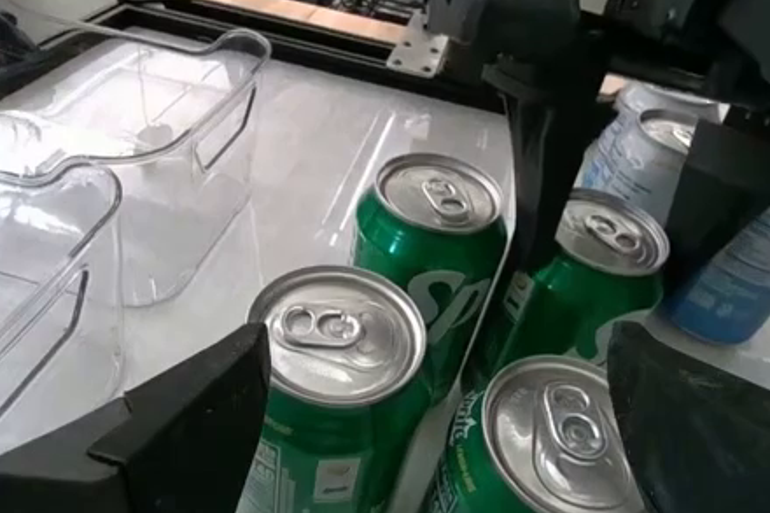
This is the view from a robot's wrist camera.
What's the distance from the claw tips to the green soda can at (597,284)? Answer: The green soda can at (597,284) is 0.129 meters away.
